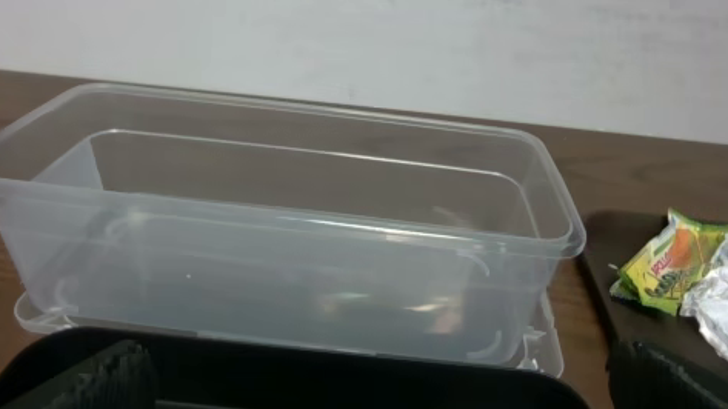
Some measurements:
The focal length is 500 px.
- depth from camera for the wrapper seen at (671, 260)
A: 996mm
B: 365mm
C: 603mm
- B: 365mm
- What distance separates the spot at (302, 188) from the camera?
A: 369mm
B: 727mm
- A: 369mm
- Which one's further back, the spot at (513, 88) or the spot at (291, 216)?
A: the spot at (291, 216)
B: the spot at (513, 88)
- B: the spot at (513, 88)
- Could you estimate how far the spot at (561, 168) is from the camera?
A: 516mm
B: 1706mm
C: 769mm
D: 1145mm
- A: 516mm
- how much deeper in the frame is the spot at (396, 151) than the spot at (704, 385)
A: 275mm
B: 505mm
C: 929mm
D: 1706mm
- A: 275mm
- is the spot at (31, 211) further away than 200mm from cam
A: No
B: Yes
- B: Yes
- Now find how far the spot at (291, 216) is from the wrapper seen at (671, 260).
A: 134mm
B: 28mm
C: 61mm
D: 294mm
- D: 294mm
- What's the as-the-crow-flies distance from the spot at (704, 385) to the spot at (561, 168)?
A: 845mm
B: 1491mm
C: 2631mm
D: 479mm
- D: 479mm
